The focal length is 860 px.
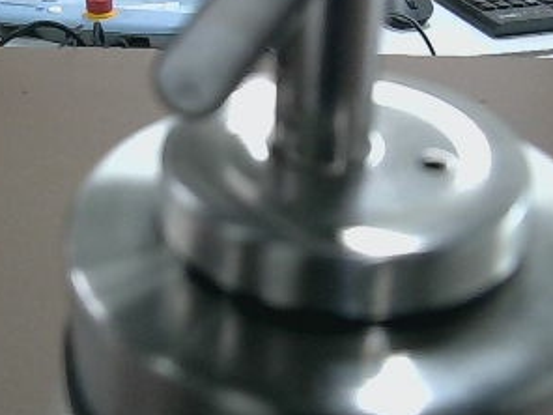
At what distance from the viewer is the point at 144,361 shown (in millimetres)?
135

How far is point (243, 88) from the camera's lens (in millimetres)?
166

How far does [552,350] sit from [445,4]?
947mm

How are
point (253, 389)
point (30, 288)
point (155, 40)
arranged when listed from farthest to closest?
point (155, 40) → point (30, 288) → point (253, 389)

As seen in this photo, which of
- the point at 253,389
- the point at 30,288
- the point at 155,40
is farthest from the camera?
the point at 155,40

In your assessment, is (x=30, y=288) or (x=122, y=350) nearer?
(x=122, y=350)

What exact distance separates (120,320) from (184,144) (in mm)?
33

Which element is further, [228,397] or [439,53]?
[439,53]

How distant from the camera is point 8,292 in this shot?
386 mm

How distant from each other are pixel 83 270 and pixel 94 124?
1.301 ft

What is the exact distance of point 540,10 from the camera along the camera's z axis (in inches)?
39.15

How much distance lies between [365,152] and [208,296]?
0.118ft

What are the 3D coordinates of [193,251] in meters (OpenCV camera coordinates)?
(-0.014, 0.007, 0.142)

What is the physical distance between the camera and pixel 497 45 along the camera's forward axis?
937 millimetres

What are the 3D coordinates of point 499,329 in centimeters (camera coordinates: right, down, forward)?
(3.6, 2.0, 14.2)

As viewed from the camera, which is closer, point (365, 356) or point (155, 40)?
point (365, 356)

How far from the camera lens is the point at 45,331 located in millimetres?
366

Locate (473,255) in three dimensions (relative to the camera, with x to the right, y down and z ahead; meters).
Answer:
(0.030, 0.007, 0.137)

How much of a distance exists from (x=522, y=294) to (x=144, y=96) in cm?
44.6

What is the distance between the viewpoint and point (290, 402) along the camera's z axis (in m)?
0.129

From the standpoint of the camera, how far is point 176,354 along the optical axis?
134mm

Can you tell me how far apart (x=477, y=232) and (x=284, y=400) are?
4.0 cm

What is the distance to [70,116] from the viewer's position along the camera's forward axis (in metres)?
0.535
